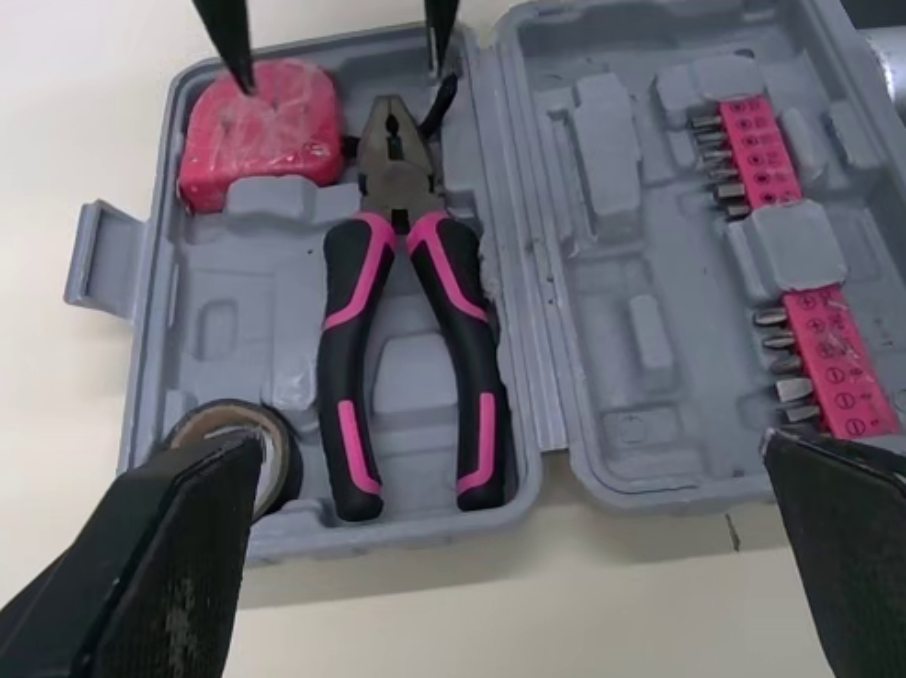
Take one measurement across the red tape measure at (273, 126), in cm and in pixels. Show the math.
Physical size ~ 5.8 cm
Opposite edges: (183, 149), (340, 110)
Size in the image = sqrt((340 - 183)**2 + (149 - 110)**2) = 162 px
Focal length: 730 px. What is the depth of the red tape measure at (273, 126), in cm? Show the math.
Distance = focal length * physical size / size in the image = 730 * 5.8 / 162 = 26.1 cm
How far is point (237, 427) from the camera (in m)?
0.223
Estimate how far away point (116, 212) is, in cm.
24.0
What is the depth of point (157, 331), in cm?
23.1
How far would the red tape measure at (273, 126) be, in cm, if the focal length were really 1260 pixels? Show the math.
Distance = focal length * physical size / size in the image = 1260 * 5.8 / 162 = 45.1 cm
